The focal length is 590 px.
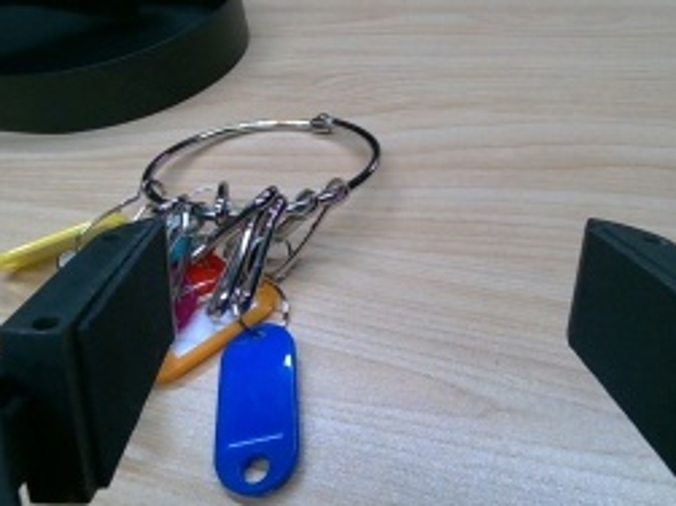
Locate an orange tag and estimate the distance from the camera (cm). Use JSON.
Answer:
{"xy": [200, 348], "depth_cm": 16.5}

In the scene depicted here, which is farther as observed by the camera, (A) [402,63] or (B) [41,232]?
(A) [402,63]

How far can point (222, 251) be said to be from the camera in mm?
187

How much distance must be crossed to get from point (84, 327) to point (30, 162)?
0.716 ft

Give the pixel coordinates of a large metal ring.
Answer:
(259,160)

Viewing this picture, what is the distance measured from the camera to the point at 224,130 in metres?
0.25

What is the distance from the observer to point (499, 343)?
0.16 meters

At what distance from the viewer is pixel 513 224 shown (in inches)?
7.62

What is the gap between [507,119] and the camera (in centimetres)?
23.7

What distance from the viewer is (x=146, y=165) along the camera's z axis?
24.1 cm

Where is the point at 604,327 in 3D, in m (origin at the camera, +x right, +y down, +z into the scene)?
(0.041, 0.011, 0.091)

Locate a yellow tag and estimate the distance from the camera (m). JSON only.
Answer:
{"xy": [41, 246], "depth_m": 0.189}

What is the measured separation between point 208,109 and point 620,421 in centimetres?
20.9

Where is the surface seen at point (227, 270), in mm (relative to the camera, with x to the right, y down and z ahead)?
(-33, 5, 175)

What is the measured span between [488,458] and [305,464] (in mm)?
43

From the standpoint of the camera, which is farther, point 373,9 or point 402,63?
point 373,9

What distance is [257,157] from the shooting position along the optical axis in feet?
0.78

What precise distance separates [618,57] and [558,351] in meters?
0.17

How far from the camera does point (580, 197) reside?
19.9cm

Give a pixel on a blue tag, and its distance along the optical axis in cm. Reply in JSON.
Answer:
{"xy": [254, 405], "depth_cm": 14.9}
